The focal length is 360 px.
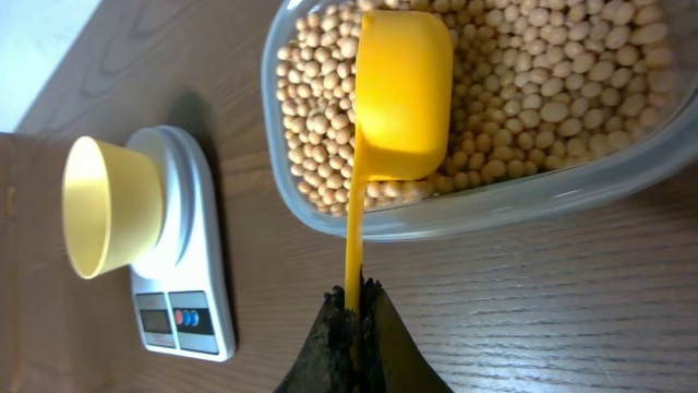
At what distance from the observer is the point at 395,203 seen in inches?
5.47

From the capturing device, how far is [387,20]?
0.412ft

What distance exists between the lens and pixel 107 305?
1.589ft

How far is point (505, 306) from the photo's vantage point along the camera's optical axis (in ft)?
0.57

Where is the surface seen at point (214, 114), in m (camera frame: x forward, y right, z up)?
(0.328, -0.122, 0.075)

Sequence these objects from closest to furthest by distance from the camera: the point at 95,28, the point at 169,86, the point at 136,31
the point at 169,86 < the point at 136,31 < the point at 95,28

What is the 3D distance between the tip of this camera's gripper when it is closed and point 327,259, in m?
0.15

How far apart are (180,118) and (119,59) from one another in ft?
0.63

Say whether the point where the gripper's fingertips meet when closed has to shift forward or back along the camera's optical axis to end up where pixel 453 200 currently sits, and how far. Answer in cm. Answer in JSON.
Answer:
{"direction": "forward", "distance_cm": 2.4}

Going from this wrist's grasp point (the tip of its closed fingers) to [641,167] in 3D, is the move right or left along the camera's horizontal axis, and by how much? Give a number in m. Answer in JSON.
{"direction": "right", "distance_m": 0.076}

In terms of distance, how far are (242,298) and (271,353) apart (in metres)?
0.05

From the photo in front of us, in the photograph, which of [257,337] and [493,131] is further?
[257,337]

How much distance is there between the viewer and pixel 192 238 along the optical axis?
0.998ft

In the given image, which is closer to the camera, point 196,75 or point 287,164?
point 287,164

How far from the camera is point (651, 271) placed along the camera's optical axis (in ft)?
0.46

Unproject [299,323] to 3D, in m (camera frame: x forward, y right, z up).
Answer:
(0.260, -0.034, -0.095)

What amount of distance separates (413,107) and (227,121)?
238mm

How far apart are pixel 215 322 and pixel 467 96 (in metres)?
0.26

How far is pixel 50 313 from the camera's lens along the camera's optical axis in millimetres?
646

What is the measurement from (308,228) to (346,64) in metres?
0.13

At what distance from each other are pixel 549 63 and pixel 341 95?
8.1cm

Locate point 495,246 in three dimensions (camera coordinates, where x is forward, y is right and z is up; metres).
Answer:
(0.177, 0.075, -0.026)

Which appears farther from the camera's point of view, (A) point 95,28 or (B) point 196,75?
(A) point 95,28

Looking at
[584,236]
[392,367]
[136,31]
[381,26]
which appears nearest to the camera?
[392,367]

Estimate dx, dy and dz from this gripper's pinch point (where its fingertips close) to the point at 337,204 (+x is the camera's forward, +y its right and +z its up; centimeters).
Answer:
(5.5, -0.3, 3.1)

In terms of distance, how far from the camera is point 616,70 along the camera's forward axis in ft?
0.40

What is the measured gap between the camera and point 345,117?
6.02 inches
